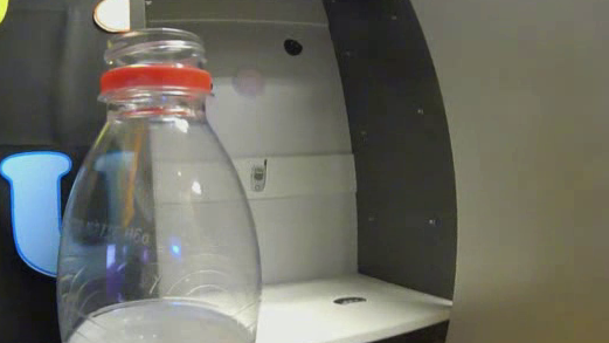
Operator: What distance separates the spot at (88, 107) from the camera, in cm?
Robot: It's roughly 68.6 centimeters from the lens.
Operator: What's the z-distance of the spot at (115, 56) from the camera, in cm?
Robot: I'd say 9.6 centimeters.
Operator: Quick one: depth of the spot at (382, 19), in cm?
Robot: That's 56.0 centimeters.
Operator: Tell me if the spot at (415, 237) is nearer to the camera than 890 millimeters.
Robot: Yes.
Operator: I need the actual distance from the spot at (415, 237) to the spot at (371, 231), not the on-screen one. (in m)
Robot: 0.132 meters
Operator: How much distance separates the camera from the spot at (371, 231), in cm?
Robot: Its depth is about 65.7 centimeters.
